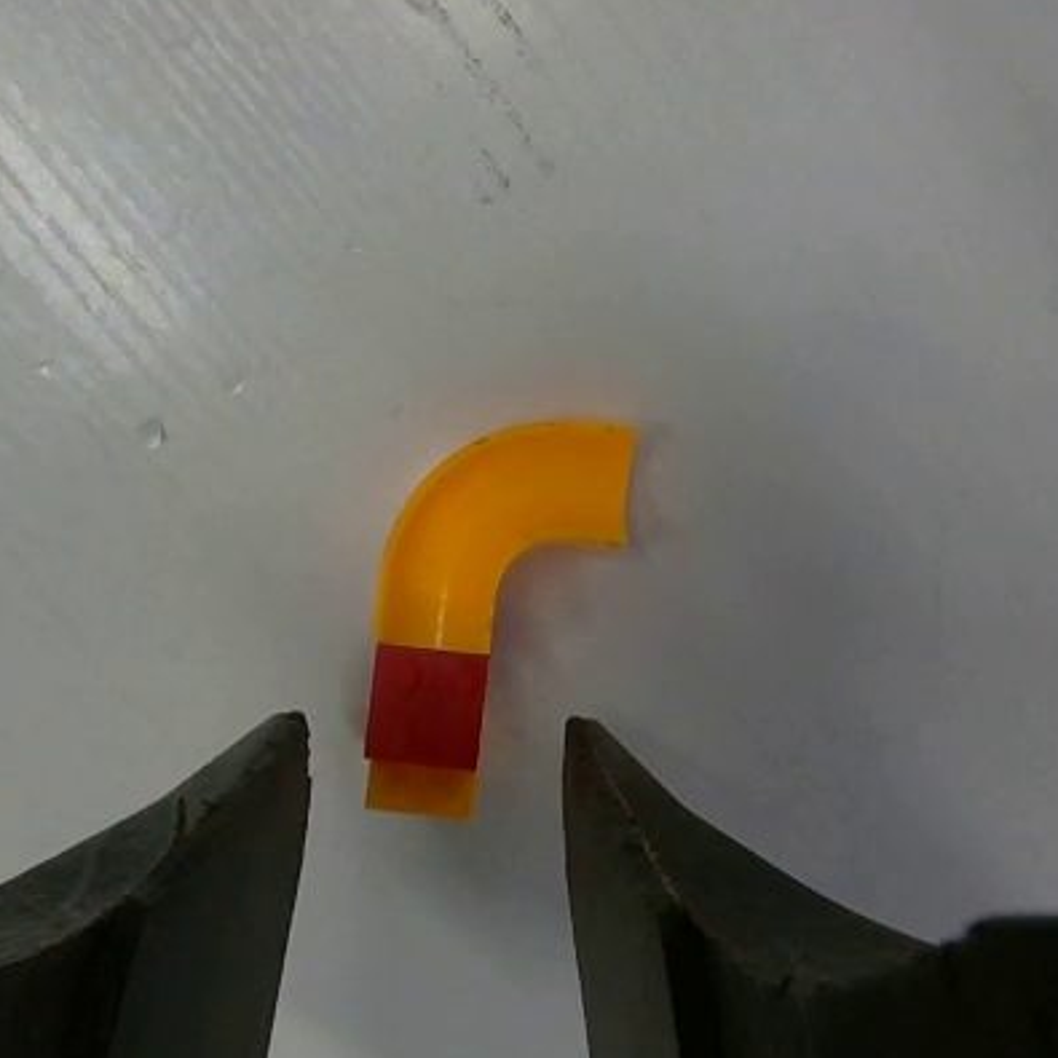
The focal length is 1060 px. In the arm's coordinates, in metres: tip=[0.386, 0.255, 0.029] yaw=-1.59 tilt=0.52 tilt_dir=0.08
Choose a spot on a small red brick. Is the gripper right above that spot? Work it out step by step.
Small red brick: pixel (427, 703)
Where the gripper would land: (431, 740)
Offset right in the image ≈ 0.000 m
Offset up in the image ≈ 0.006 m
Image right, in the arm's axes = (cos(yaw), sin(yaw)) = (cos(-1.59), sin(-1.59)) = (-0.019, -1.000)
Image up, in the arm's axes = (-sin(yaw), cos(yaw)) = (1.000, -0.019)
Move = offset right × image right + offset up × image up = 0.000 × (-0.019, -1.000) + 0.006 × (1.000, -0.019) = (0.006, 0.000) m
Target = tip + move = (0.386, 0.255) + (0.006, 0.000) = (0.392, 0.255) m
Length of the move = √(0.006² + 0.000²) = 0.006 m
Lined up (within 0.02 m)? 0.006 < 0.02, so yes
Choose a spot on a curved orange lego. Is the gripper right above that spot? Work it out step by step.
Curved orange lego: pixel (488, 523)
Where the gripper would land: (431, 740)
Offset right in the image ≈ 0.007 m
Offset up in the image ≈ 0.031 m
Image right, in the arm's axes = (cos(yaw), sin(yaw)) = (cos(-1.59), sin(-1.59)) = (-0.019, -1.000)
Image up, in the arm's axes = (-sin(yaw), cos(yaw)) = (1.000, -0.019)
Move = offset right × image right + offset up × image up = 0.007 × (-0.019, -1.000) + 0.031 × (1.000, -0.019) = (0.031, -0.008) m
Target = tip + move = (0.386, 0.255) + (0.031, -0.008) = (0.417, 0.247) m
Length of the move = √(0.031² + (-0.008)²) = 0.032 m
Lined up (within 0.02 m)? 0.032 ≥ 0.02, so no
